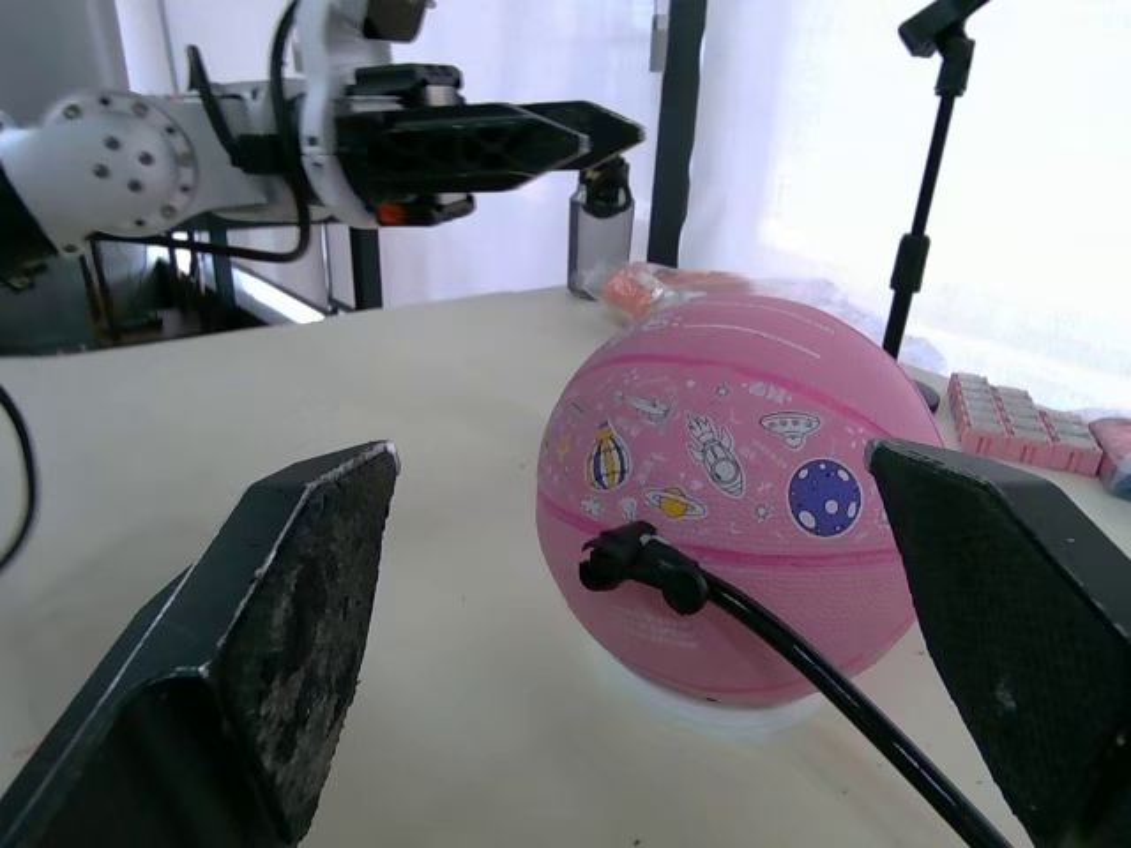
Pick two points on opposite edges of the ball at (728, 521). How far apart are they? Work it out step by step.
Real span ~ 16.4 cm
Edge pixels: (700, 699), (764, 296)
Apparent span = sqrt((764 - 700)**2 + (699 - 296)**2) = 408 px
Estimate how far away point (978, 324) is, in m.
0.79
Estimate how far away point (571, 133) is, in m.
0.26
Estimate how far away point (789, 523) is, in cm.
23.0
